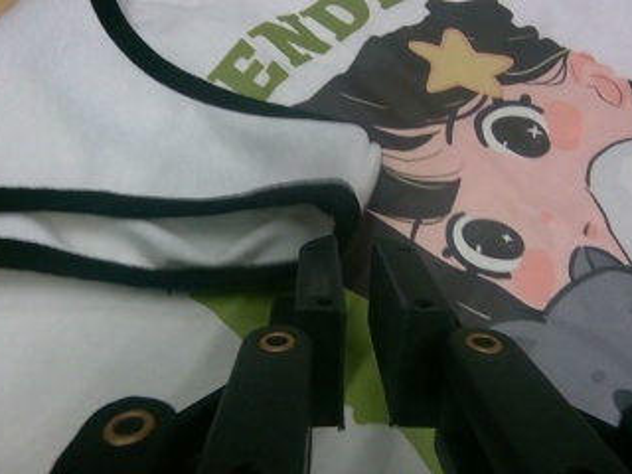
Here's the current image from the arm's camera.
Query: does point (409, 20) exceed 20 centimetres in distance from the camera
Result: Nope
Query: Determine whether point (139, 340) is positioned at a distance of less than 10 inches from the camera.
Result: Yep
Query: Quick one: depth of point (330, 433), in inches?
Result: About 4.2 inches
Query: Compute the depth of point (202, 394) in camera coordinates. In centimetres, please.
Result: About 10.7 centimetres
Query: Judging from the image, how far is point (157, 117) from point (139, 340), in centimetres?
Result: About 7.5 centimetres
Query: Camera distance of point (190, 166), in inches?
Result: About 5.4 inches
